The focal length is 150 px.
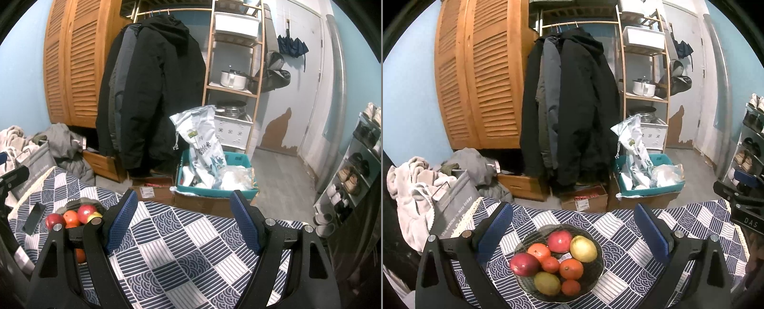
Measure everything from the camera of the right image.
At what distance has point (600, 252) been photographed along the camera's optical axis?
32.5 cm

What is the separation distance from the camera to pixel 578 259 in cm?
30.8

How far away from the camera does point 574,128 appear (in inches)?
22.49

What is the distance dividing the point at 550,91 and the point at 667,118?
69.1cm

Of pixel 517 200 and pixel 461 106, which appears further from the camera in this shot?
pixel 517 200

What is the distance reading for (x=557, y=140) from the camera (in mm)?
623

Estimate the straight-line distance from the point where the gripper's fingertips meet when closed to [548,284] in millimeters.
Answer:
283

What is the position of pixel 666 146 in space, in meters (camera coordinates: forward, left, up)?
(1.624, -1.233, 0.174)

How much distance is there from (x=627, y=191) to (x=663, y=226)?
558mm

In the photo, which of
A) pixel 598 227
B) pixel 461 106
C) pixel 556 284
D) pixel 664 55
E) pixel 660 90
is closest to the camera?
pixel 556 284

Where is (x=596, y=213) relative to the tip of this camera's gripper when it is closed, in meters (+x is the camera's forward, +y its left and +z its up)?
(0.328, -0.081, -0.143)

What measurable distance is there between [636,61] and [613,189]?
0.920 m

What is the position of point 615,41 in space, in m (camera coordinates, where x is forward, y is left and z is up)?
(0.740, -0.306, 0.841)

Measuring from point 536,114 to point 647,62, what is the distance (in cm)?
91.4

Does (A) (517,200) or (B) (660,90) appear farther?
(A) (517,200)

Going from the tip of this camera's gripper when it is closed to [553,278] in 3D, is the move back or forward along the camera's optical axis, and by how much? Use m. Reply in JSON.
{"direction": "forward", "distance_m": 0.133}

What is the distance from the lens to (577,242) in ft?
1.044

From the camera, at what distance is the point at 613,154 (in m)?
0.692

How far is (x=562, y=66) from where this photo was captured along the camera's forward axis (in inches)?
20.40

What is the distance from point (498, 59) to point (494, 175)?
0.739 m

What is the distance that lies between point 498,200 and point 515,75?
0.573 metres

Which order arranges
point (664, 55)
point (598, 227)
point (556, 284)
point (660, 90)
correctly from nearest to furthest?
point (556, 284), point (598, 227), point (664, 55), point (660, 90)

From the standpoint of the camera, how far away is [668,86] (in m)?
0.643

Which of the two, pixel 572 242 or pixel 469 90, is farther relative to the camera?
pixel 469 90

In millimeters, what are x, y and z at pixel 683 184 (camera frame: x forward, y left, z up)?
(575, -560, -123)

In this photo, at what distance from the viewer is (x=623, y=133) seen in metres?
0.582

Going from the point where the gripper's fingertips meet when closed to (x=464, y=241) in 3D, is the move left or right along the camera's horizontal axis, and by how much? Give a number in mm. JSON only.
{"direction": "left", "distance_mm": 62}
